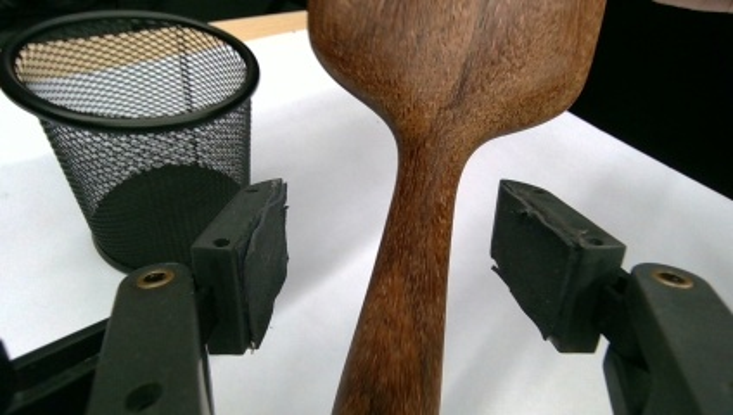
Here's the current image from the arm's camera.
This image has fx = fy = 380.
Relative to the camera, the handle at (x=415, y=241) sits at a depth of 0.095 m.
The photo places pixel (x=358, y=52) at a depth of 0.096 m.
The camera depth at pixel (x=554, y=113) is 0.105 m.
